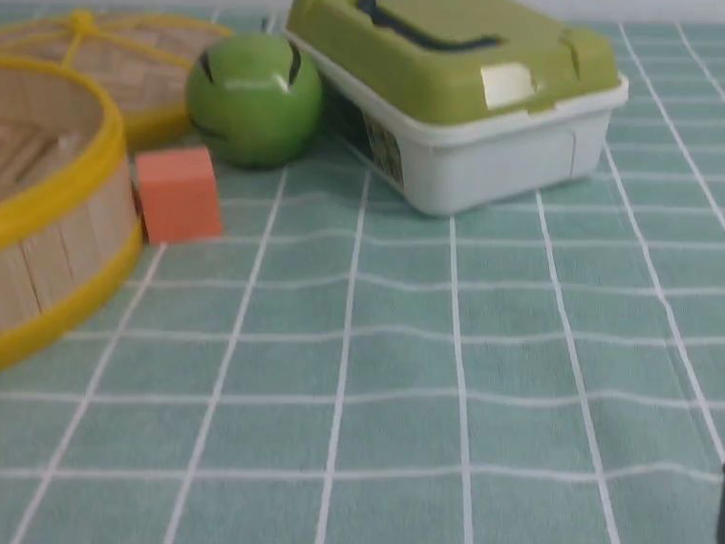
[INFO] camera-to-surface at (117, 283) distance (inches): 16
[INFO] the surface at (52, 474) z-depth (inches): 12
[INFO] distance from camera to the surface at (185, 55) (inches): 23
[INFO] Distance (the surface at (330, 341), the surface at (158, 204)) (inches): 5
[INFO] depth order the surface at (330, 341) vs the surface at (606, 75) - farther: surface at (606, 75)
[INFO] depth at the surface at (67, 324) (inches): 15
